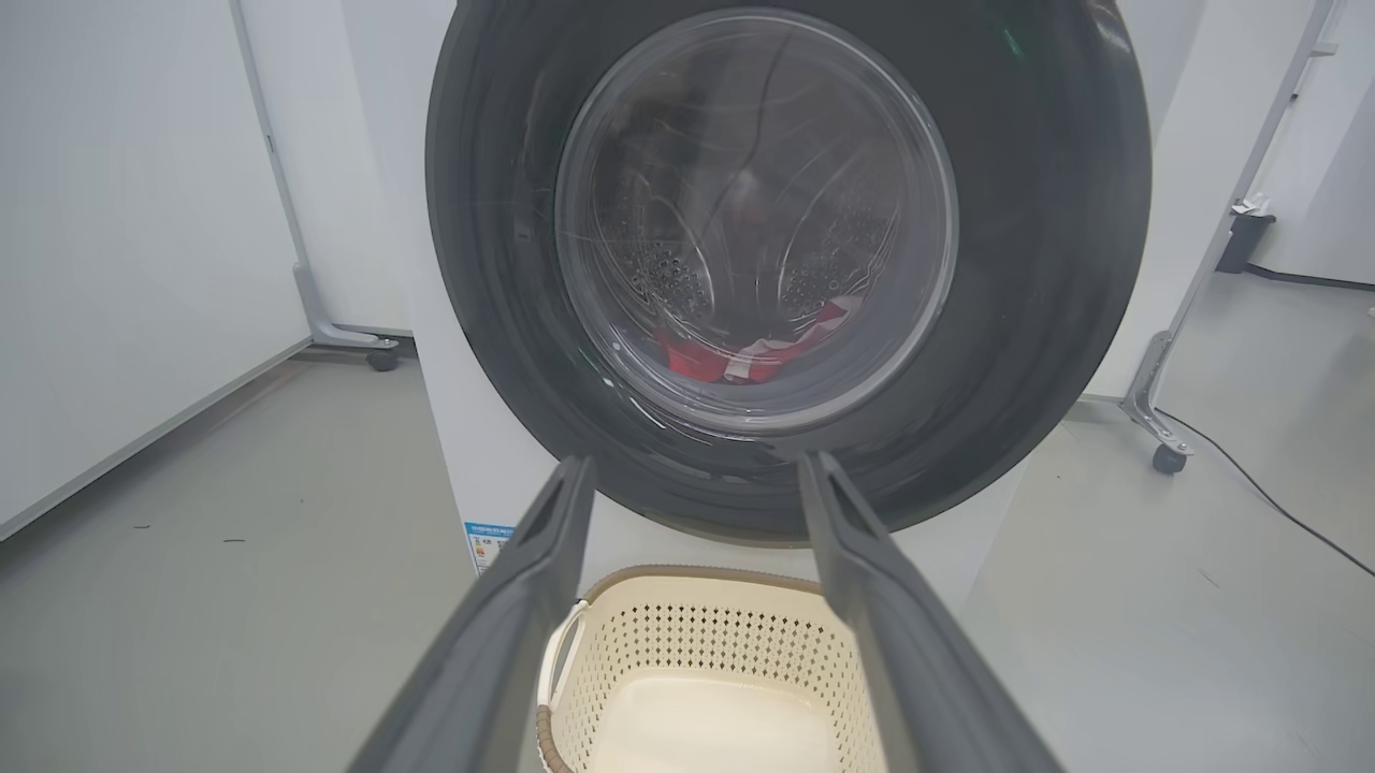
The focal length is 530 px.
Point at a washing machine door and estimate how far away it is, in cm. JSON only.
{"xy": [752, 216], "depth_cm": 41.4}
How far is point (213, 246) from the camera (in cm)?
83.4
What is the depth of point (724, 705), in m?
0.49
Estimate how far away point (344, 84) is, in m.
0.84
